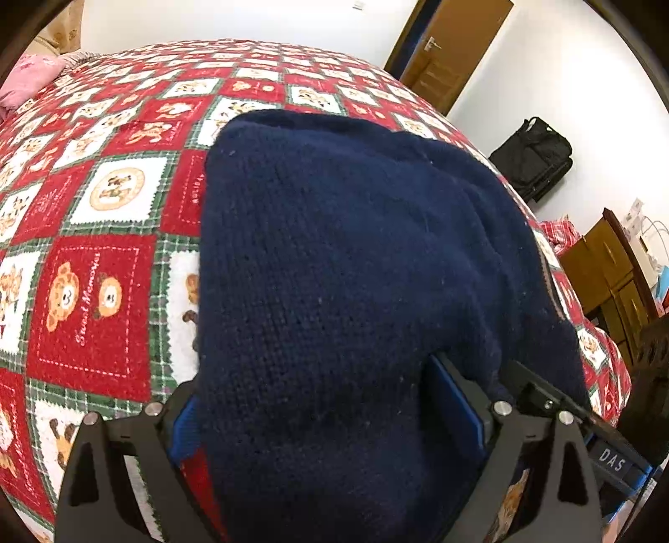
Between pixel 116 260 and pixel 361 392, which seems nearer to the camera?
pixel 361 392

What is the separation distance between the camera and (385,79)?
0.525 meters

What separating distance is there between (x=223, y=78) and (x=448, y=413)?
44.4cm

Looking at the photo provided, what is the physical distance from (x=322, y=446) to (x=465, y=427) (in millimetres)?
48

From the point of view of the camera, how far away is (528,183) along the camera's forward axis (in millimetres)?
1138

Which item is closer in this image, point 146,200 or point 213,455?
point 213,455

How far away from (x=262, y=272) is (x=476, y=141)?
7.136 feet

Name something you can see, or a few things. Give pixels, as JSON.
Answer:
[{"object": "wooden door", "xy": [452, 54]}, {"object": "black bag", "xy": [535, 159]}, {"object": "wooden cabinet", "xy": [611, 272]}, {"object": "navy knitted sweater", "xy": [335, 251]}]

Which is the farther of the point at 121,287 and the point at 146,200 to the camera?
the point at 146,200

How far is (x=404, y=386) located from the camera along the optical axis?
91 mm

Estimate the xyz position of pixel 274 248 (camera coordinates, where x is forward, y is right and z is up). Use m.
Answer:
(0.087, -0.018, 0.013)

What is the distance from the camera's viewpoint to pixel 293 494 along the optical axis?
2.47 inches

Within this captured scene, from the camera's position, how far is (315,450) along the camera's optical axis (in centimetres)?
7.1

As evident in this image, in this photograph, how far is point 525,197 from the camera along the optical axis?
1204mm

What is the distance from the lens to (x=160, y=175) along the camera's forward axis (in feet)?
0.475

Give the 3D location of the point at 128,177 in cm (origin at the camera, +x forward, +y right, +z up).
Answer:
(13.6, -14.8, 8.0)

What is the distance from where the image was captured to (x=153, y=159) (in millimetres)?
151
